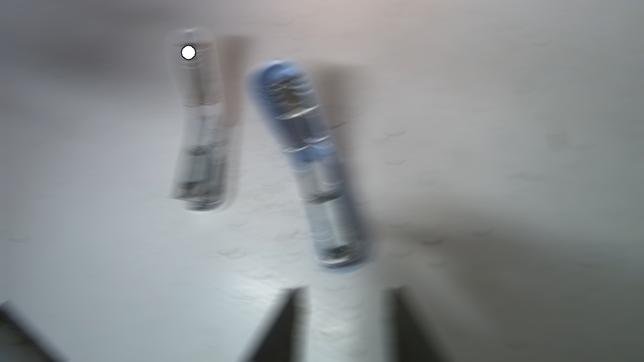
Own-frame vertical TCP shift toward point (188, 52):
Up.
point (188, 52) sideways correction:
Left by 0.100 m.
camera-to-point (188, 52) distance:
0.165 m.
